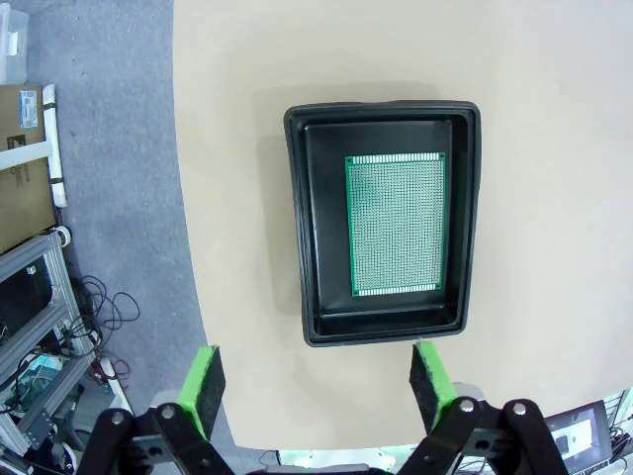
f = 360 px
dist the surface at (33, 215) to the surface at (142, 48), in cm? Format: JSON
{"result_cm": 73.8}
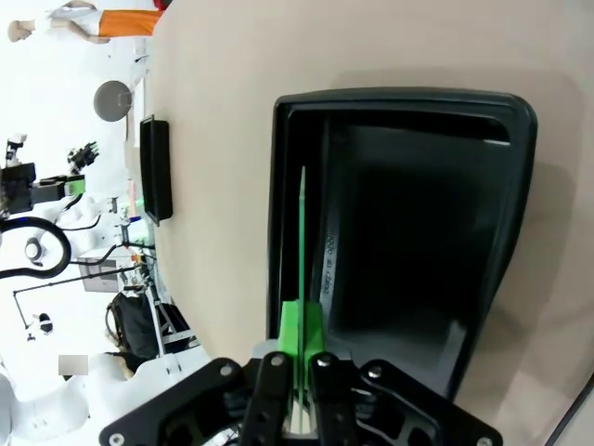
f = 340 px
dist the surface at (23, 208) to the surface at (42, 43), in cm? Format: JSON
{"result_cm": 299.0}
